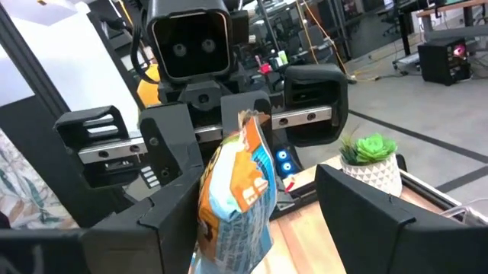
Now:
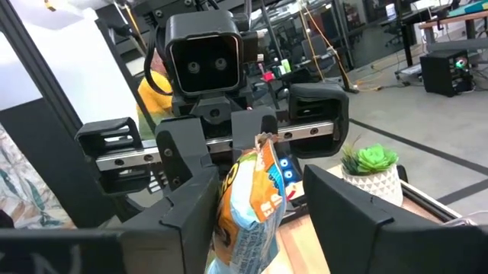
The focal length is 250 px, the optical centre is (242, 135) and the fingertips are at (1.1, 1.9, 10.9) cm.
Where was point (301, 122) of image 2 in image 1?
[297, 108]
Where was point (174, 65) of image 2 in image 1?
[158, 47]
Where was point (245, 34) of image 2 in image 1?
[235, 13]
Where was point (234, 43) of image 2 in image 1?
[222, 22]
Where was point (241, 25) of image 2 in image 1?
[230, 3]
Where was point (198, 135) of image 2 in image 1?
[185, 123]
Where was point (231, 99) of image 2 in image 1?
[221, 84]
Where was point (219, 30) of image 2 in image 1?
[204, 7]
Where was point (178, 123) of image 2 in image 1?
[163, 110]
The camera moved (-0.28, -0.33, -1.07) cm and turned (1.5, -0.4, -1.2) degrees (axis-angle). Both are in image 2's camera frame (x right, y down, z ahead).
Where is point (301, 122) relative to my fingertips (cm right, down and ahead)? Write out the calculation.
In image 1: (297, 108)
Lens distortion: small
With the camera's turn undone = (297, 108) rotated by (-1.5, 0.4, 1.2) degrees = (299, 116)
Disparity in y = 116 − 122 = -6 px, too small to triangulate
Depth ≈ 18.2 cm
Right of the camera = (x − centre x) × depth ÷ focal length = (301 − 242) × 18.2 ÷ 250 = 4.3 cm
Down from the camera = (y − centre y) × depth ÷ focal length = (122 − 135) × 18.2 ÷ 250 = -0.9 cm
Offset = (right, down, depth) − fingertips = (4.3, -0.9, 18.2) − (1.1, 1.9, 10.9) = (3.2, -2.8, 7.3) cm
Would closing now pinch that exact spot? no
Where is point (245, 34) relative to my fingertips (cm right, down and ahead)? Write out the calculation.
In image 1: (235, 13)
Lens distortion: small
With the camera's turn undone = (235, 13) rotated by (-1.5, 0.4, 1.2) degrees = (239, 21)
Disparity in y = 21 − 34 = -13 px
Pixels from centre = 21 − 135 = -114 px
Depth = (focal length × move down − pixels from centre × move ahead) ÷ disparity = (250 × (-0.33) − (-114) × (-1.07)) ÷ (-13) = (-82.5 − 121.98) ÷ (-13) = -204.48 ÷ (-13) = 15.7 cm
Right of the camera = (x − centre x) × depth ÷ focal length = (245 − 242) × 15.7 ÷ 250 = 0.2 cm
Down from the camera = (y − centre y) × depth ÷ focal length = (34 − 135) × 15.7 ÷ 250 = -6.3 cm
Offset = (right, down, depth) − fingertips = (0.2, -6.3, 15.7) − (1.1, 1.9, 10.9) = (-0.9, -8.2, 4.8) cm
Would closing now pinch that exact spot? no
